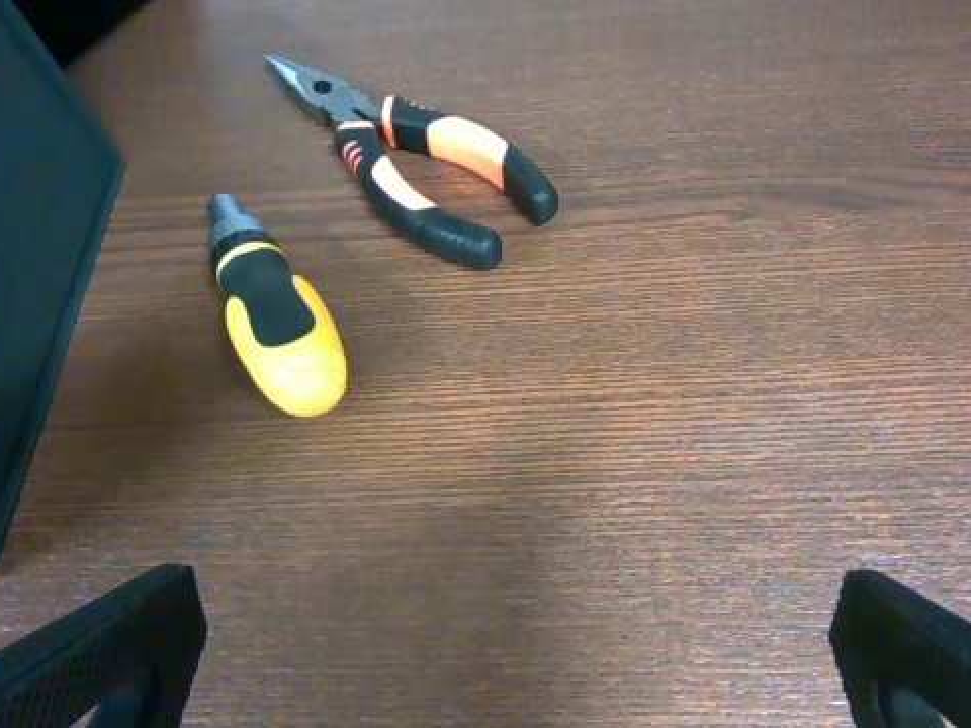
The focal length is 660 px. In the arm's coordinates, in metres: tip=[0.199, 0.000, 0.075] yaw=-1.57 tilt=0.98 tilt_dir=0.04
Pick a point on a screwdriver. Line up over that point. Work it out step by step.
Screwdriver: pixel (282, 326)
Spot straight below the gripper: (540, 673)
Offset right in the image ≈ -0.074 m
Offset up in the image ≈ 0.091 m
Image right, in the arm's axes = (cos(yaw), sin(yaw)) = (cos(-1.57), sin(-1.57)) = (0.001, -1.000)
Image up, in the arm's axes = (-sin(yaw), cos(yaw)) = (1.000, 0.001)
Move = offset right × image right + offset up × image up = -0.074 × (0.001, -1.000) + 0.091 × (1.000, 0.001) = (0.091, 0.074) m
Target = tip + move = (0.199, 0.000) + (0.091, 0.074) = (0.290, 0.074) m
Distance to move = √(0.091² + 0.074²) = 0.117 m
Lined up before the move (within 0.02 m)? 0.117 ≥ 0.02, so no
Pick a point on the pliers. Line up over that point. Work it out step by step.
Pliers: pixel (429, 132)
Spot straight below the gripper: (540, 673)
Offset right in the image ≈ -0.040 m
Offset up in the image ≈ 0.193 m
Image right, in the arm's axes = (cos(yaw), sin(yaw)) = (cos(-1.57), sin(-1.57)) = (0.001, -1.000)
Image up, in the arm's axes = (-sin(yaw), cos(yaw)) = (1.000, 0.001)
Move = offset right × image right + offset up × image up = -0.040 × (0.001, -1.000) + 0.193 × (1.000, 0.001) = (0.193, 0.040) m
Target = tip + move = (0.199, 0.000) + (0.193, 0.040) = (0.392, 0.040) m
Distance to move = √(0.193² + 0.040²) = 0.197 m
Lined up before the move (within 0.02 m)? 0.197 ≥ 0.02, so no
